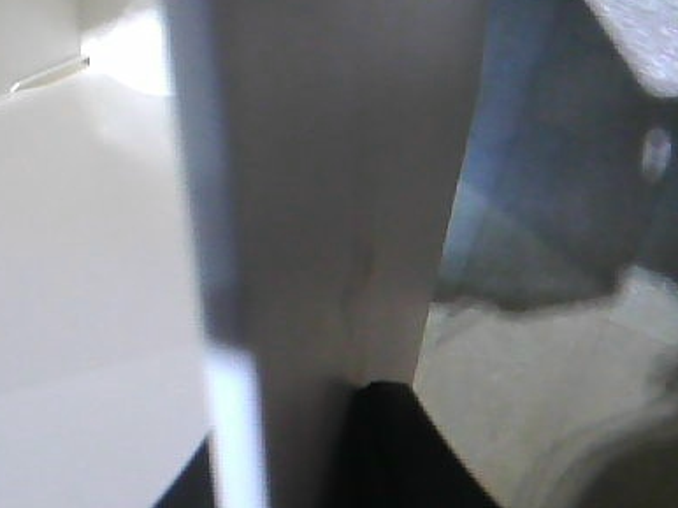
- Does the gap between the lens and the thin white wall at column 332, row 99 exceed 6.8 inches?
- No.
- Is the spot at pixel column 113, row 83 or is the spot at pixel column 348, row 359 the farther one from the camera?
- The spot at pixel column 113, row 83.
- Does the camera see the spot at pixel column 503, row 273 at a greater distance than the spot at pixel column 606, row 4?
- Yes.
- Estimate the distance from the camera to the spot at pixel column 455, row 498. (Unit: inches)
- 3.4 inches.
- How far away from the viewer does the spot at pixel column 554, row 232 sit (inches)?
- 29.0 inches.
